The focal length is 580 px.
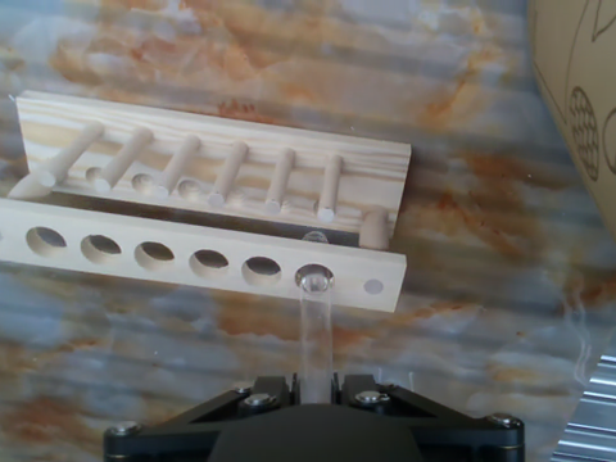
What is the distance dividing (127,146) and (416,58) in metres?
0.172

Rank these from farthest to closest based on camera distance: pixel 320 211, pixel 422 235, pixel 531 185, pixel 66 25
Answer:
pixel 422 235, pixel 531 185, pixel 66 25, pixel 320 211

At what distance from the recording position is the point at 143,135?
34.9cm

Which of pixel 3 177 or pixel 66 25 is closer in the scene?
pixel 66 25

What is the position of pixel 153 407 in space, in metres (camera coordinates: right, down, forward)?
(-0.136, 0.155, 0.519)

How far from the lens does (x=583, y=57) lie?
207 mm

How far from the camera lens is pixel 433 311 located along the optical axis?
42.9 cm

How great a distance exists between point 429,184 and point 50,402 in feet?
1.283

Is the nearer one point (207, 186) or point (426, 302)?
point (207, 186)

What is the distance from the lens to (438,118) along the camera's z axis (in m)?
0.344

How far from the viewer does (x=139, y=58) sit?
0.342 metres

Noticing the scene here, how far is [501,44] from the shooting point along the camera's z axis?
0.316 meters

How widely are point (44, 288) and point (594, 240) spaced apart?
0.399 metres

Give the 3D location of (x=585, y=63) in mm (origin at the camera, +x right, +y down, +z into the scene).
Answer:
(99, -60, 204)

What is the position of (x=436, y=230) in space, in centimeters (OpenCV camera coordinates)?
(8.7, 0.0, 38.8)

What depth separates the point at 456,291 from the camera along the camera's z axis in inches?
16.40

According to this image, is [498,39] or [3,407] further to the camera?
[3,407]

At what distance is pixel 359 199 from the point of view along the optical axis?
36.7 centimetres

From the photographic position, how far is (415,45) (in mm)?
321

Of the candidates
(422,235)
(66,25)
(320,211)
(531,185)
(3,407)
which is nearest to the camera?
(320,211)

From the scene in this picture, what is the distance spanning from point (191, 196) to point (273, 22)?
122 mm

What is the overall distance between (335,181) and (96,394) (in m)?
0.325
